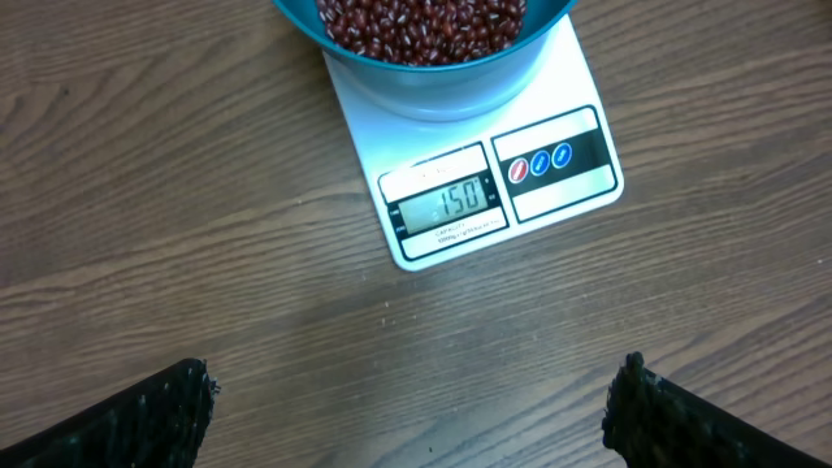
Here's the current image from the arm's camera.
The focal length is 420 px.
The display at column 449, row 203 — how far ahead of the fingertips along the approach axis (centimeters)? Leave out the unit.
17.1
On which side, left or right, of the fingers is the display at column 449, row 203?
right
